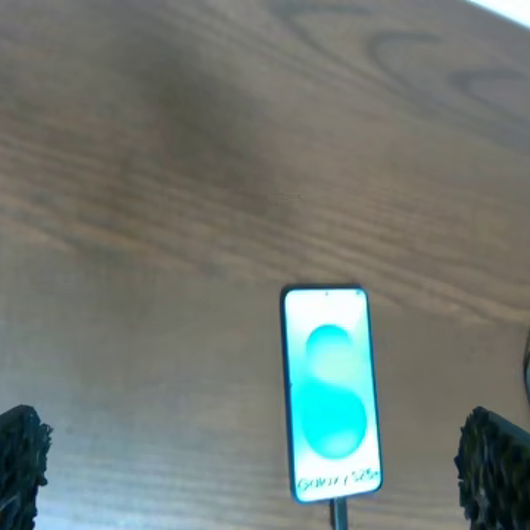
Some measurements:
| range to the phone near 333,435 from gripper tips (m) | 0.29 |
